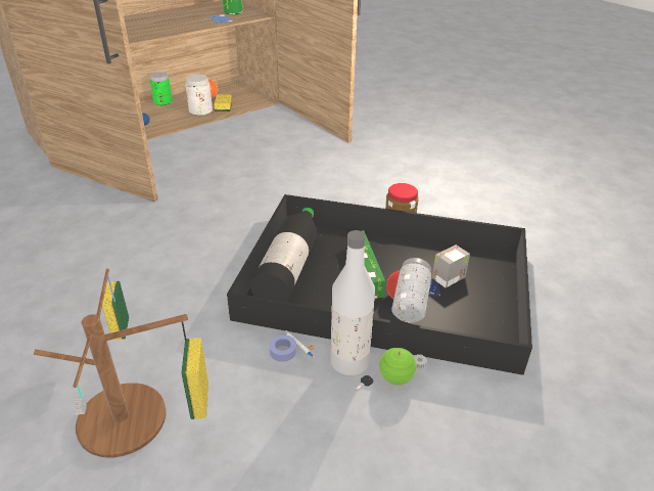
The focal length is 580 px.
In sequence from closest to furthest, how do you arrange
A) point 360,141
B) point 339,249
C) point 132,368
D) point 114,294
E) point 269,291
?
point 114,294
point 132,368
point 269,291
point 339,249
point 360,141

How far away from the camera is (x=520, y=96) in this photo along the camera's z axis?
7.331 feet

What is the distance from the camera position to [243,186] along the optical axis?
166.3cm

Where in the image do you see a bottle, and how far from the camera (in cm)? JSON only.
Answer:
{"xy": [353, 311], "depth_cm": 100.6}

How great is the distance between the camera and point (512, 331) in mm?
1200

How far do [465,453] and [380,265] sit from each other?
1.685 feet

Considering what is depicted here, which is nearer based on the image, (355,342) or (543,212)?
(355,342)

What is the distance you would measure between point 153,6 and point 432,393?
5.336 ft

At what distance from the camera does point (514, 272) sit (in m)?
1.36

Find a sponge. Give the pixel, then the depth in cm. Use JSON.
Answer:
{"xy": [195, 378], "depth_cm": 87.6}

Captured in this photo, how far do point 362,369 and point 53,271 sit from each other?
76.3 cm

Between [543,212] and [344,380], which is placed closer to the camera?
[344,380]

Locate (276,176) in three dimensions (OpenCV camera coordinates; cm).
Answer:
(-15.0, -20.4, 171.3)

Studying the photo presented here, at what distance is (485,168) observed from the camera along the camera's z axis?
1.77 m

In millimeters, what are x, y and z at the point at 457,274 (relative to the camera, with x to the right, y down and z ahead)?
(295, 66, 1310)

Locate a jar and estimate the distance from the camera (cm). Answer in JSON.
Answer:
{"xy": [412, 291], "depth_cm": 112.9}

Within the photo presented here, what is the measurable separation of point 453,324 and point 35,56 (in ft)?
4.11

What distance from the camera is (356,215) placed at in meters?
1.47

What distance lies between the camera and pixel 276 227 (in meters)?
1.44

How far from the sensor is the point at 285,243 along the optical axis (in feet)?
4.23
